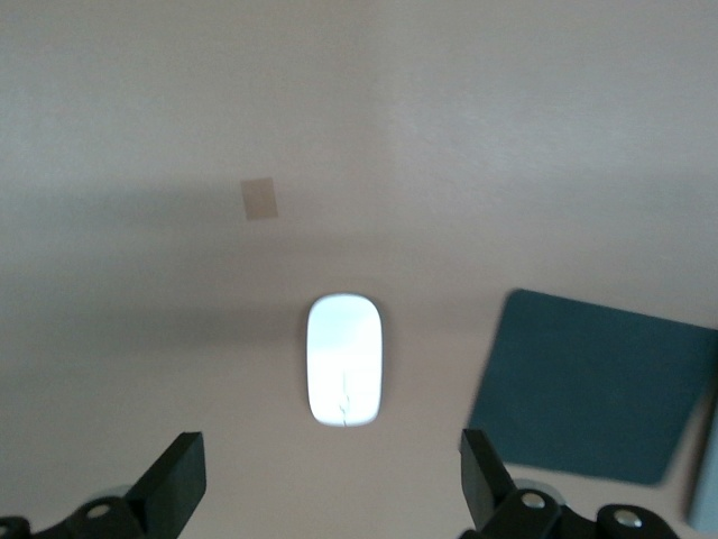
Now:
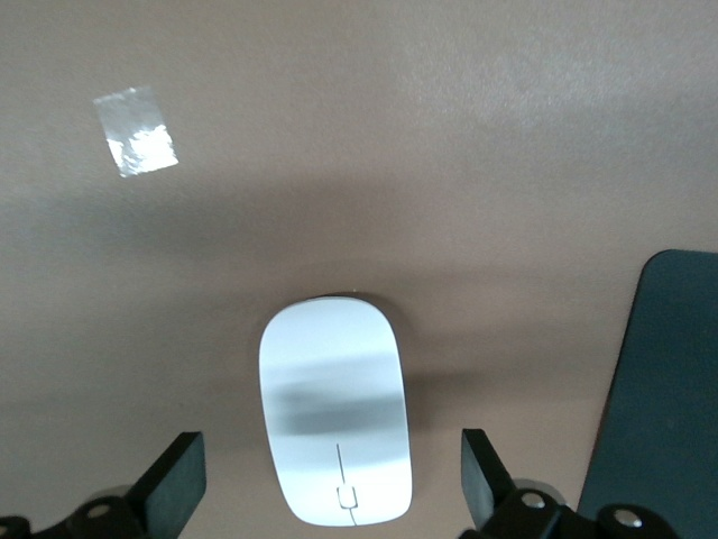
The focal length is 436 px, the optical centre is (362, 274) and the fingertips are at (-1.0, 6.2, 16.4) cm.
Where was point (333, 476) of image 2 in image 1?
[338, 389]
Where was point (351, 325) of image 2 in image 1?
[357, 309]
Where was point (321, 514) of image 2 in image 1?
[327, 414]
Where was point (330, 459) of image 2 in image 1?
[338, 380]
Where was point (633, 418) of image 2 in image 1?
[500, 374]
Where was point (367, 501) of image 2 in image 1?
[354, 408]
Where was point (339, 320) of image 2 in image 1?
[351, 307]
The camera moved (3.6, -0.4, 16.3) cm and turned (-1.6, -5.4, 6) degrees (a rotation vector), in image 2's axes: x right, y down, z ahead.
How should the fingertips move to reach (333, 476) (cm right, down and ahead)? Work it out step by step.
Same point in image 1: (338, 389)
Lens distortion: small
With the camera's turn undone = (338, 389) rotated by (1.6, 5.4, -6) degrees = (391, 376)
Disparity in y = 376 - 476 = -100 px
Pixels from centre = 376 - 274 = 102 px
Depth = (focal length × move down - pixels from centre × move ahead) / disparity = (436 × (-0.4) - 102 × 16.3) / (-100) = (-174.4 - 1662.6) / (-100) = -1837 / (-100) = 18.4 cm
Right of the camera = (x - centre x) × depth / focal length = (333 - 362) × 18.4 / 436 = -1.2 cm
Down from the camera = (y - centre y) × depth / focal length = (476 - 274) × 18.4 / 436 = 8.5 cm
Offset = (right, down, depth) - fingertips = (-1.2, 8.5, 18.4) - (-1.0, 6.2, 16.4) = (-0.2, 2.3, 2.0) cm
If I closed now, would that point be between the fingertips? no
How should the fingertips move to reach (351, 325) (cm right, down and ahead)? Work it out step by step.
Same point in image 1: (357, 309)
Lens distortion: small
With the camera's turn undone = (357, 309) rotated by (1.6, 5.4, -6) degrees = (401, 295)
Disparity in x = 401 - 351 = 50 px
Pixels from centre = 401 - 362 = 39 px
Depth = (focal length × move right - pixels from centre × move ahead) / disparity = (436 × 3.6 - 39 × 16.3) / 50 = (1569.6 - 635.7) / 50 = 933.9 / 50 = 18.7 cm
Right of the camera = (x - centre x) × depth / focal length = (351 - 362) × 18.7 / 436 = -0.5 cm
Down from the camera = (y - centre y) × depth / focal length = (325 - 274) × 18.7 / 436 = 2.2 cm
Offset = (right, down, depth) - fingertips = (-0.5, 2.2, 18.7) - (-1.0, 6.2, 16.4) = (0.5, -4.0, 2.3) cm
If I closed now, would that point be between the fingertips? no
